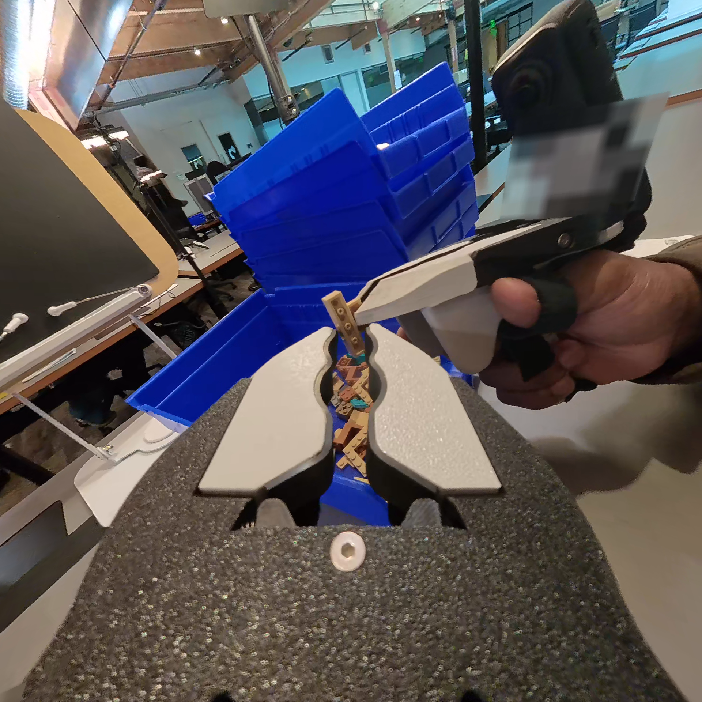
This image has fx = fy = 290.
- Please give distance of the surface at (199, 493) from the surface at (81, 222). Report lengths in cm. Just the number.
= 45.8
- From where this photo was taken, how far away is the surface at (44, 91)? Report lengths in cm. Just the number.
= 412.7
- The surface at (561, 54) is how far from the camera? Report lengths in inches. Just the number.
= 5.3
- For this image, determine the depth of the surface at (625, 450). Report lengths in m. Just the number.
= 0.211
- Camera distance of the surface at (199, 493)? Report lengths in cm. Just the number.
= 6.3
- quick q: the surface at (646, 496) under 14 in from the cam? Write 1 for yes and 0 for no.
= 1
